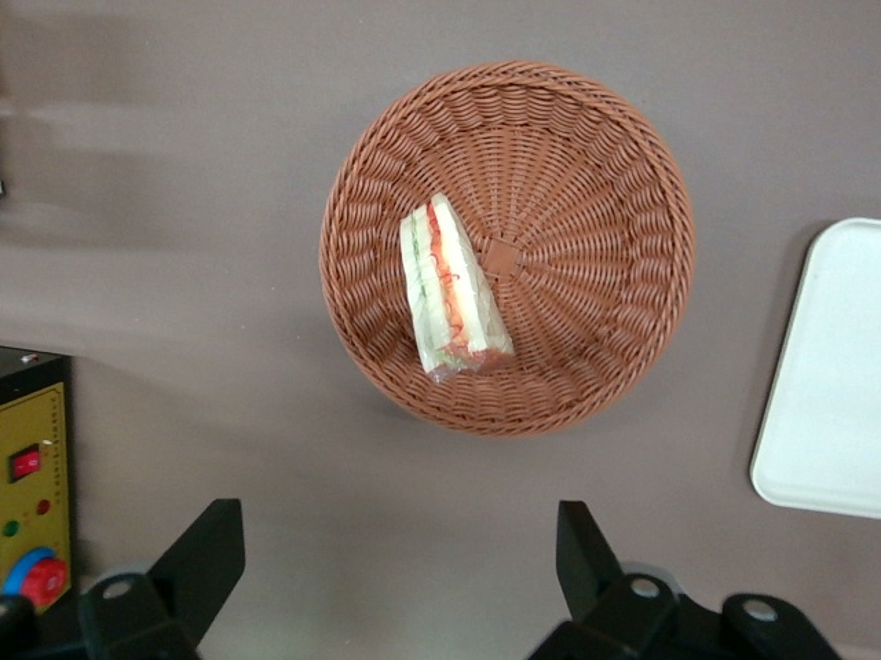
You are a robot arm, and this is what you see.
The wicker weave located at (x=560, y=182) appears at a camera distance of 43.8cm.
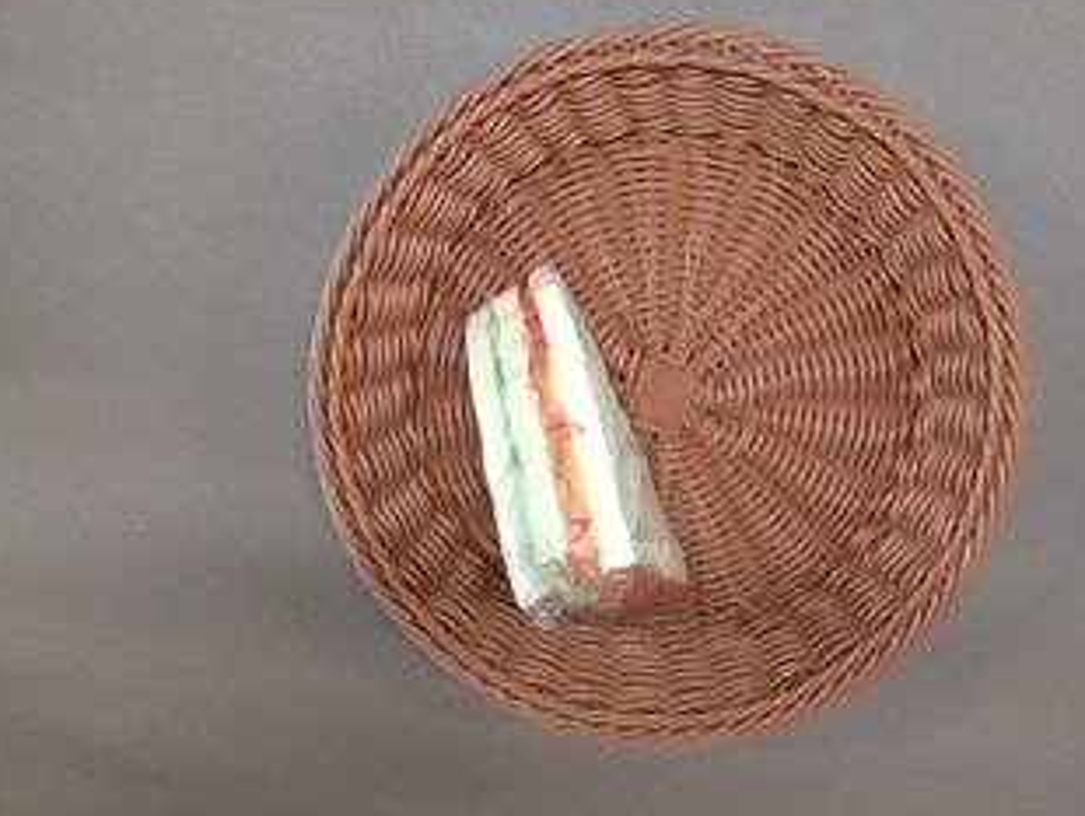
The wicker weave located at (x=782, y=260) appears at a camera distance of 58.1cm.
